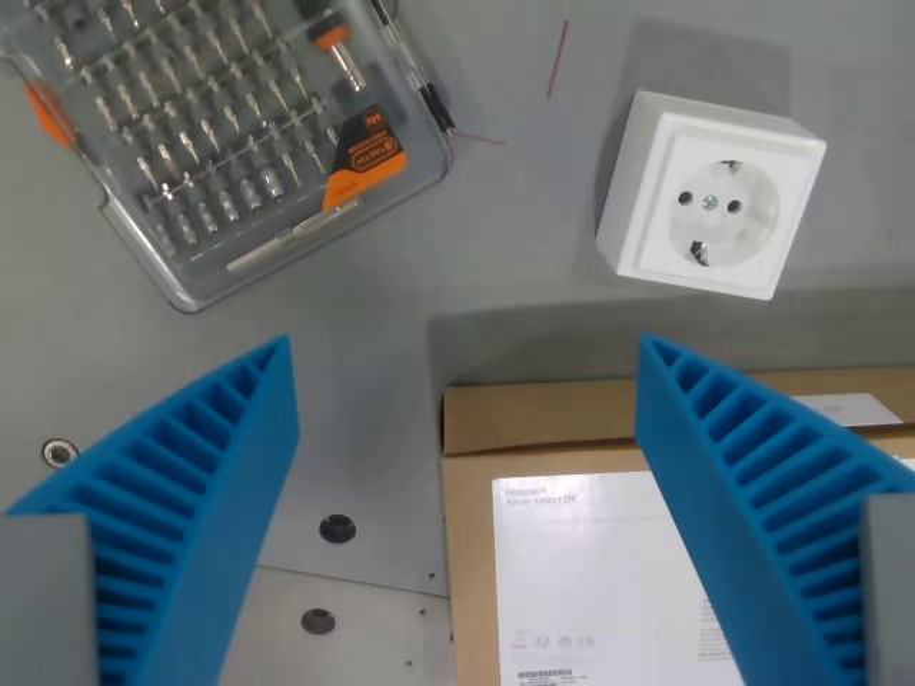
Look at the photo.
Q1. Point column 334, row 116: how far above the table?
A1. 1.8 centimetres

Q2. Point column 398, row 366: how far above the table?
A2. 0.0 centimetres

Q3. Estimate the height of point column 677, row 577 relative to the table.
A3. 6.3 centimetres

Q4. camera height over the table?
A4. 35.5 centimetres

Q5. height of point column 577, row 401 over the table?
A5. 2.5 centimetres

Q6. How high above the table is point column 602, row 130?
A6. 0.0 centimetres

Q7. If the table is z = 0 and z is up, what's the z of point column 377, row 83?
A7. 1.6 centimetres

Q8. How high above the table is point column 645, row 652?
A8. 6.3 centimetres

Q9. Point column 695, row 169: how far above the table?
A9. 4.9 centimetres

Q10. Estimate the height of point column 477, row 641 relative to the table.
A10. 6.3 centimetres

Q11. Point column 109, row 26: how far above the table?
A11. 1.5 centimetres

